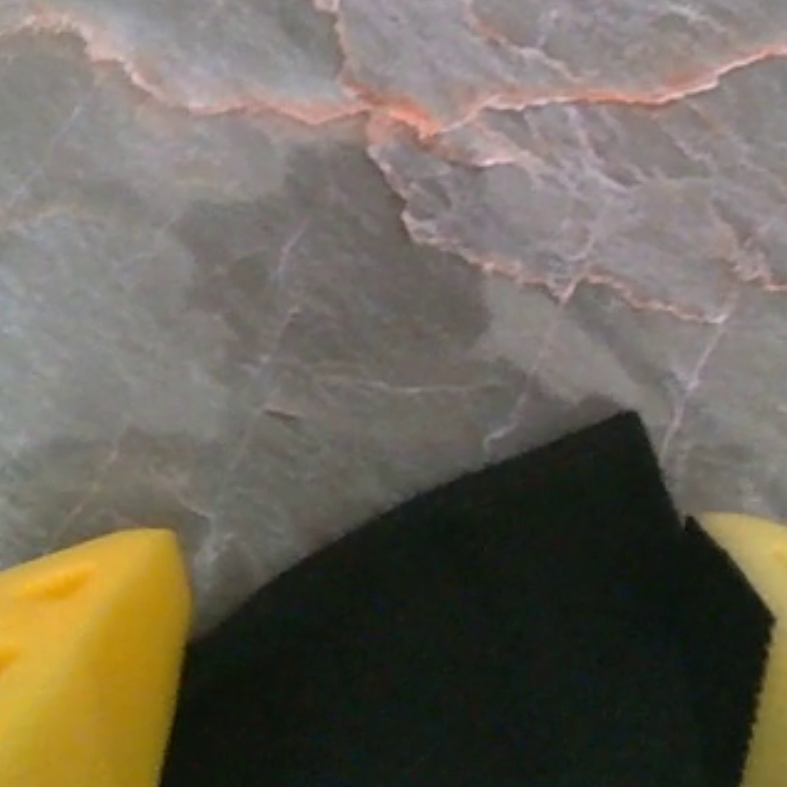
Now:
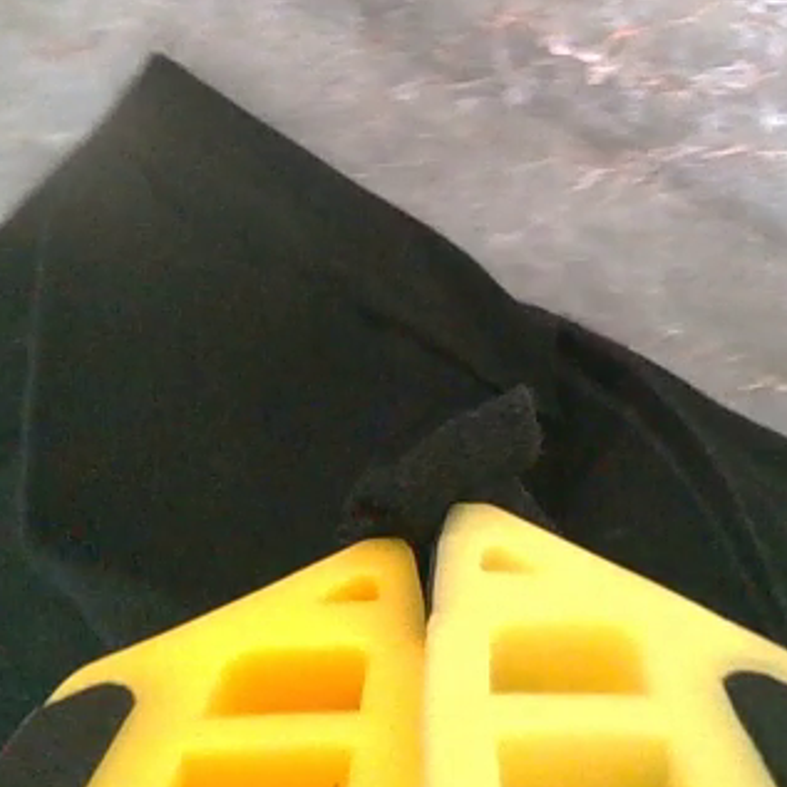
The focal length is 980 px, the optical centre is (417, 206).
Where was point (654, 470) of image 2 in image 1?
out of view
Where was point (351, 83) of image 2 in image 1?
out of view
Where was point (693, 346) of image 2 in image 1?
out of view
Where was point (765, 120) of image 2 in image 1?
out of view
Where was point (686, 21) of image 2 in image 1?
out of view
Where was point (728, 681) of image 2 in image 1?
on the gripper
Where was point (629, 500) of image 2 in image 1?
out of view
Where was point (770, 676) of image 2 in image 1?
on the gripper
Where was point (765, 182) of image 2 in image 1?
out of view
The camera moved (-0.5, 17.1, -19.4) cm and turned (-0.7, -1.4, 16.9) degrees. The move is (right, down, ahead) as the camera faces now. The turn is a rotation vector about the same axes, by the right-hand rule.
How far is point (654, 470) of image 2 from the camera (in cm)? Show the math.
In image 1: out of view, so can't triangulate
Depth by eye ~ 26.7 cm
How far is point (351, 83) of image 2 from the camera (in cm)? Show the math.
In image 1: out of view, so can't triangulate
Depth by eye ~ 28.6 cm
